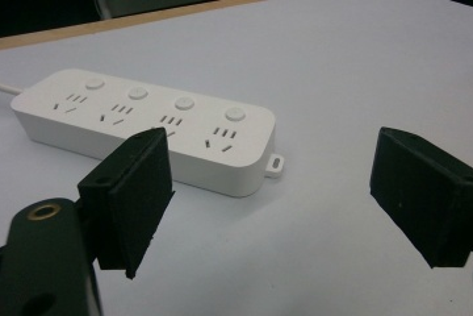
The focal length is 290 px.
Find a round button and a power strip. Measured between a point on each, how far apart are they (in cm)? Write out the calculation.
Round button: at (185, 102), depth ≈ 22.9 cm
Power strip: at (83, 109), depth ≈ 21.7 cm
Difference across the image ≈ 7.6 cm
Depth difference = 22.9 - 21.7 = 1.2 cm
Straight-line distance = √(difference across the image² + depth difference²) = √(7.6² + 1.2²) = 7.7 cm
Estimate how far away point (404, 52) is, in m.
0.379
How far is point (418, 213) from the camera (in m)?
0.085
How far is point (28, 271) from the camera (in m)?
0.054
